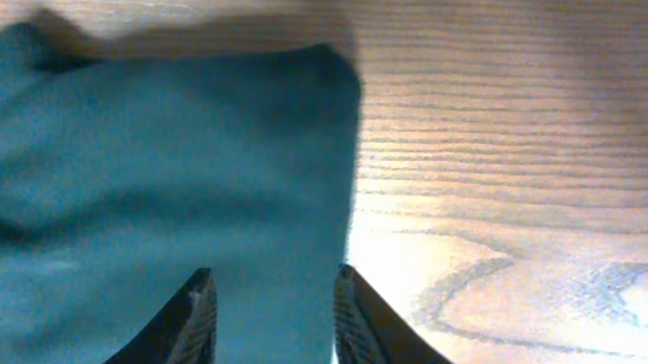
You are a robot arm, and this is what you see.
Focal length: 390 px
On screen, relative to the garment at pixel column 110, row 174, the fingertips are lower.
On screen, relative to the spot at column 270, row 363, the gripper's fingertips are higher.
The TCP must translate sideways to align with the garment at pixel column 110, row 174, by 7.9 cm to the left.
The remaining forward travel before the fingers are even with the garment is 9.6 cm.
